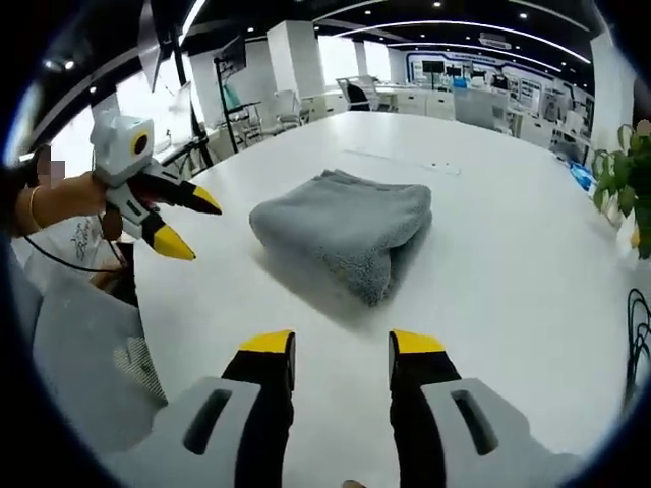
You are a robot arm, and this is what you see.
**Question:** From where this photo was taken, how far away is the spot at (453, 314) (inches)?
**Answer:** 6.8

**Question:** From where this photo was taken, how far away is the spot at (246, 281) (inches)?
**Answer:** 9.6

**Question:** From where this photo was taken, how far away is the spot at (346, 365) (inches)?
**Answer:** 6.2

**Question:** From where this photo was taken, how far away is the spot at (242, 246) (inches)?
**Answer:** 11.6

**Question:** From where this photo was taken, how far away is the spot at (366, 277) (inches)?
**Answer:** 6.9

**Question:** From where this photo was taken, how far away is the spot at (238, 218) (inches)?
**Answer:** 14.1

